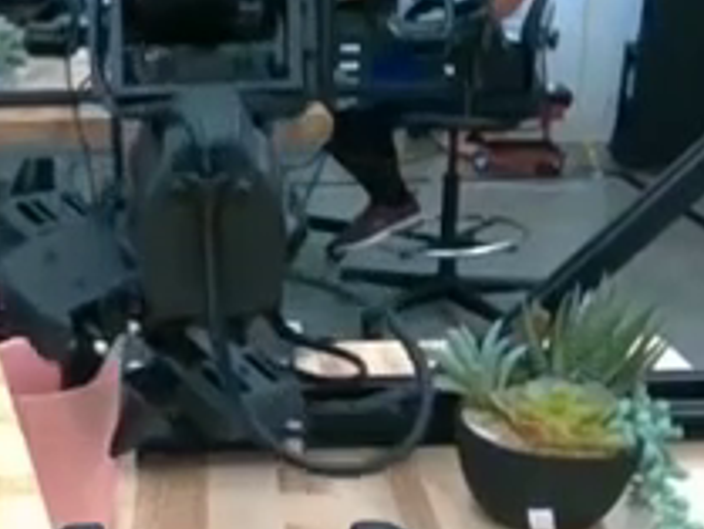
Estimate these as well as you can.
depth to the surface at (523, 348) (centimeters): 67
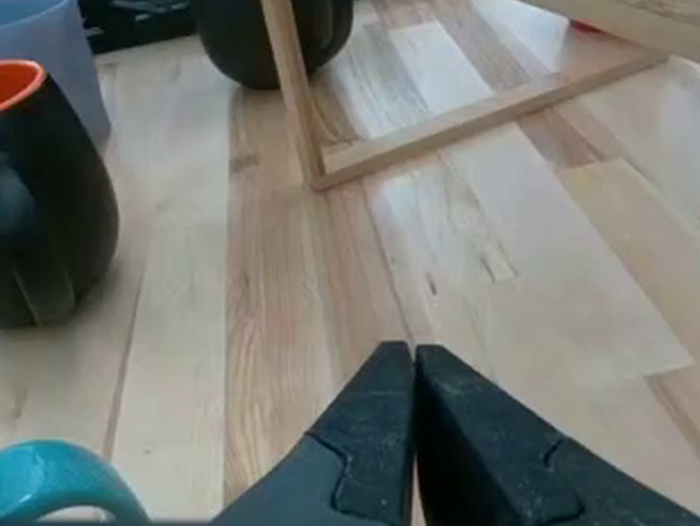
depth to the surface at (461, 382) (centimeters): 9
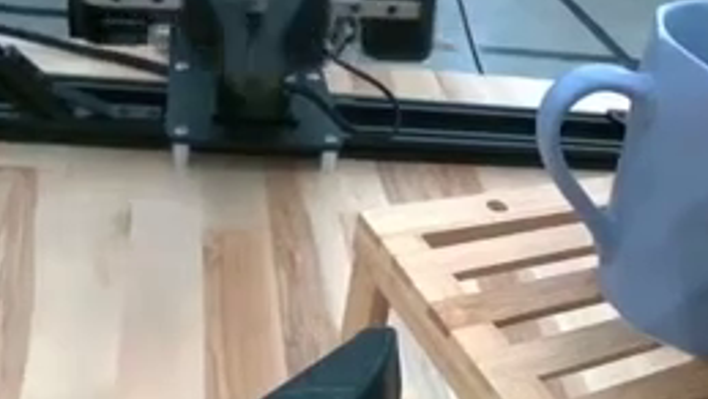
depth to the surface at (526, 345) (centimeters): 29
